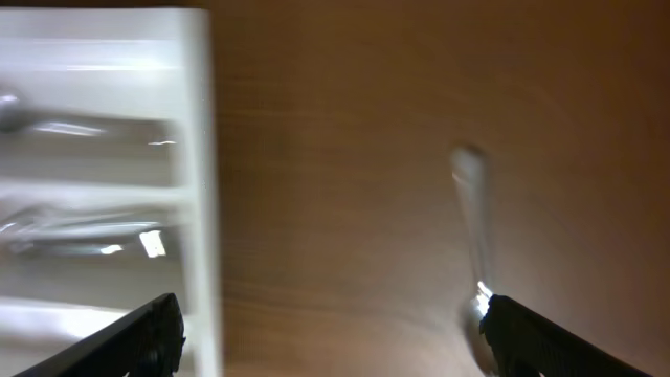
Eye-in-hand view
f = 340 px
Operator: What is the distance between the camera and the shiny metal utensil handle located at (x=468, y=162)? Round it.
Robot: 26 cm.
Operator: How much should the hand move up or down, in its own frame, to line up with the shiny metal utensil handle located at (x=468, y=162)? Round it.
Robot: Down 2 cm.
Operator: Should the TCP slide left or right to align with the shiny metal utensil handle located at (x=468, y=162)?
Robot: Right.
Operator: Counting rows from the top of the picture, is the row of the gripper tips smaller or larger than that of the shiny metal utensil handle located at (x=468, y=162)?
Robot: Larger.
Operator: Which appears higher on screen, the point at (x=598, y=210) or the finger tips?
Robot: The point at (x=598, y=210).
